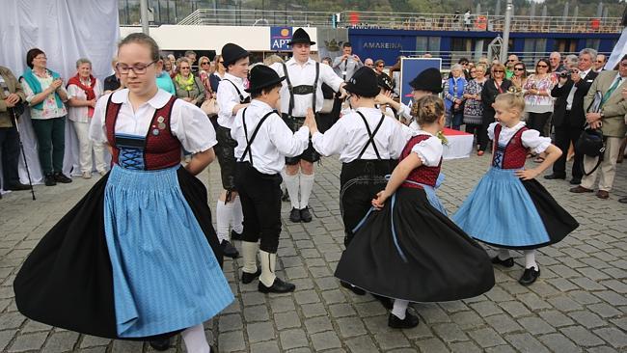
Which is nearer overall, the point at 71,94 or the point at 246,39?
the point at 71,94

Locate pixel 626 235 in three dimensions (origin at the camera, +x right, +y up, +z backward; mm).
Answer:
(3460, -656, -5098)

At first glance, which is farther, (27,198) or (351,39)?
(351,39)

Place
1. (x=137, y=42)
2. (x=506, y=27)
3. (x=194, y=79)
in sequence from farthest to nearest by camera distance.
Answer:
1. (x=506, y=27)
2. (x=194, y=79)
3. (x=137, y=42)

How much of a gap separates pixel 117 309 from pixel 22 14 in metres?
6.49

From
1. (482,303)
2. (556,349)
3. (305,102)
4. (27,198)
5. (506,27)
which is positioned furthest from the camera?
(506,27)

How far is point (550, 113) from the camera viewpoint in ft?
29.1

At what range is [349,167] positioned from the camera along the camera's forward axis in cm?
359

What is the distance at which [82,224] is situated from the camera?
8.12 feet

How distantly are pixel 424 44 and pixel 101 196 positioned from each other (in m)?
35.5

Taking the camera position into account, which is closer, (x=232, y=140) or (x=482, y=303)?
(x=482, y=303)

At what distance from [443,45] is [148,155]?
1434 inches

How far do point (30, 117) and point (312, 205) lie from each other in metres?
4.55

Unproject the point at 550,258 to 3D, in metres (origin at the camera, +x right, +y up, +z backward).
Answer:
(2.31, -0.81, -4.51)

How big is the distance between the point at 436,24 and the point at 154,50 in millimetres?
37844

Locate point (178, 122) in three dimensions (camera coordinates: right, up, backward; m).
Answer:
(-0.75, 0.30, -2.55)

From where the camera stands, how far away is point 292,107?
216 inches

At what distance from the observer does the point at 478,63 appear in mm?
10203

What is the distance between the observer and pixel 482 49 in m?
36.6

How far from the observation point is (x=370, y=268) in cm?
306

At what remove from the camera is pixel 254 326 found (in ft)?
10.9

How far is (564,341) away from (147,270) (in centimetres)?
275

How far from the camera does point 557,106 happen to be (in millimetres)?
7816
